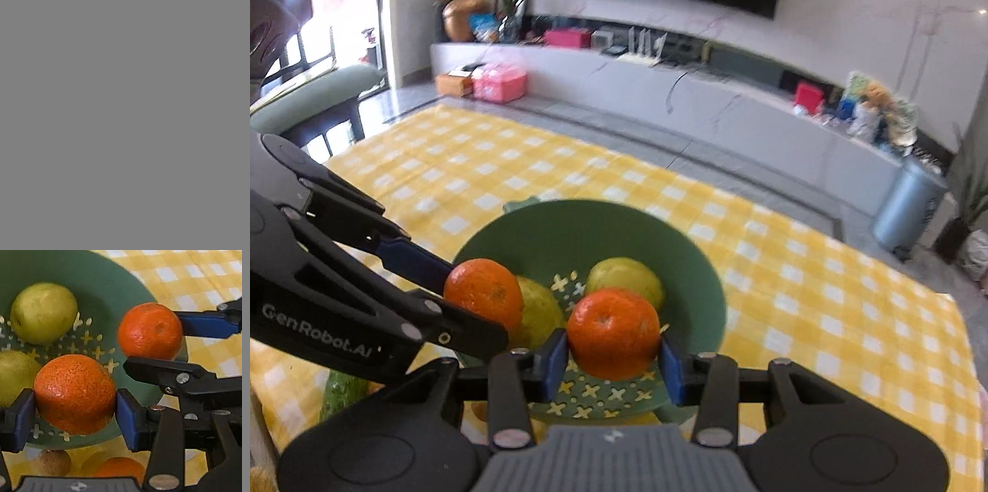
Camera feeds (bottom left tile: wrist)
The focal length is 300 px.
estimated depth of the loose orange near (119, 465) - 22.8 centimeters
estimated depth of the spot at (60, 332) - 26.7 centimeters
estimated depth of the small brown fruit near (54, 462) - 22.7 centimeters
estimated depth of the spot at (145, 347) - 18.1 centimeters
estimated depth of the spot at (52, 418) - 13.8 centimeters
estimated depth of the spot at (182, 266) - 44.6 centimeters
